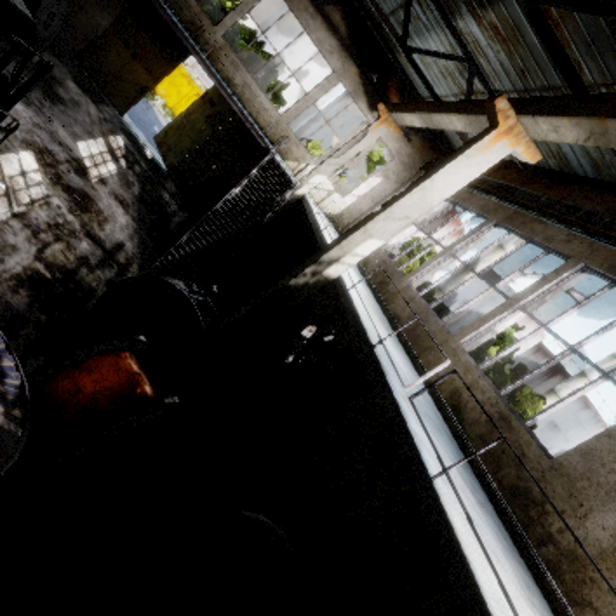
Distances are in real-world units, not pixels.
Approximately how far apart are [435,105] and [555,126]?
6.54 metres

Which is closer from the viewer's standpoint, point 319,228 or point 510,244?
point 319,228

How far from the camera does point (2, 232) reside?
892cm

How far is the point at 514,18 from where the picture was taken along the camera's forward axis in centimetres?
1144

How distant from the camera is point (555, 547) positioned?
6603 millimetres

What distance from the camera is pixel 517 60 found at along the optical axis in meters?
12.5

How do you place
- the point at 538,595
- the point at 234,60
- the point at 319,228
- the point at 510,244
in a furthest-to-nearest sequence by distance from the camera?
1. the point at 510,244
2. the point at 234,60
3. the point at 319,228
4. the point at 538,595

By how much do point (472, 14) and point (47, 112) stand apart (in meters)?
11.0

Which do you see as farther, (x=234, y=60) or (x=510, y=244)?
(x=510, y=244)

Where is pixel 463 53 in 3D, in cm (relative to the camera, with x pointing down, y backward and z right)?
(-645, -1450, 382)

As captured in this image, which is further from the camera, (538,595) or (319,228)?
(319,228)

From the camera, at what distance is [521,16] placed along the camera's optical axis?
11158 mm

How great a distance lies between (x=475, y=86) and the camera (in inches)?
620

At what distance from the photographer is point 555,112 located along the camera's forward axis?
27.0 ft

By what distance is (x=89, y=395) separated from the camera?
558cm

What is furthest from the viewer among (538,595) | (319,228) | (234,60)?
(234,60)

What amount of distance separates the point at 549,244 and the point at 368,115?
473 inches

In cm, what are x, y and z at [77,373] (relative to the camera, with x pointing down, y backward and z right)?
(68, -563, -245)

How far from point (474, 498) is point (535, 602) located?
1.18m

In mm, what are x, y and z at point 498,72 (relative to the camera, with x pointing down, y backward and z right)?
(-5641, -13812, 4433)

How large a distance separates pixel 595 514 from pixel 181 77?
3369 centimetres

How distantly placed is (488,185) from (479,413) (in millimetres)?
9327

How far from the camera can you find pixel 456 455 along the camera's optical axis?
779 cm
